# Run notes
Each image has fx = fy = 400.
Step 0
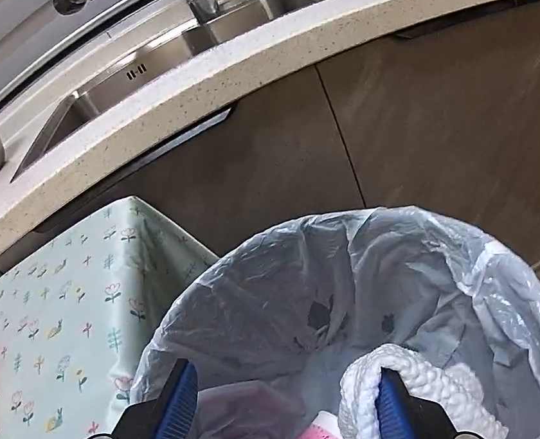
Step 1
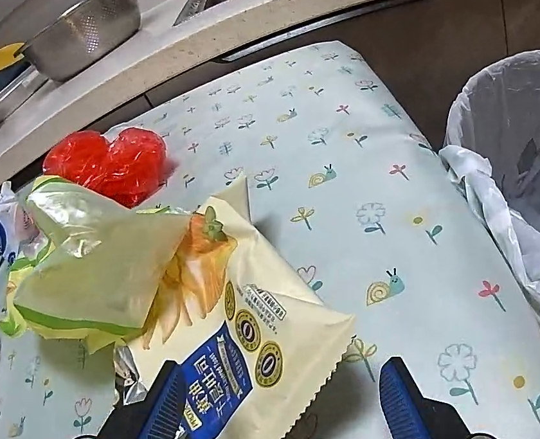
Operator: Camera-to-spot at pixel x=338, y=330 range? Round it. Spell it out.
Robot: Five inches.
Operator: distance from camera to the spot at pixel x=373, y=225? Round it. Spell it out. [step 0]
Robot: Ten inches.
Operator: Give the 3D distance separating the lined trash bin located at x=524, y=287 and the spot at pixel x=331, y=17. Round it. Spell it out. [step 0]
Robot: Fourteen inches.
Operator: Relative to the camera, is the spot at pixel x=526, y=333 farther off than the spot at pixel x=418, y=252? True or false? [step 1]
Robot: False.
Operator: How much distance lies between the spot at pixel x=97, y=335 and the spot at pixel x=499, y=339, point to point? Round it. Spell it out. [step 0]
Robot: Eleven inches.
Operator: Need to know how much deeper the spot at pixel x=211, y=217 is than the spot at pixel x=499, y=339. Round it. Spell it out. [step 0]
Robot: Thirteen inches.
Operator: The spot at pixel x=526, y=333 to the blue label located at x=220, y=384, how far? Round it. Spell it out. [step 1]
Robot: Five inches.
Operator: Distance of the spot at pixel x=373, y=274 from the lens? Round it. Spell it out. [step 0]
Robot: Eleven inches.
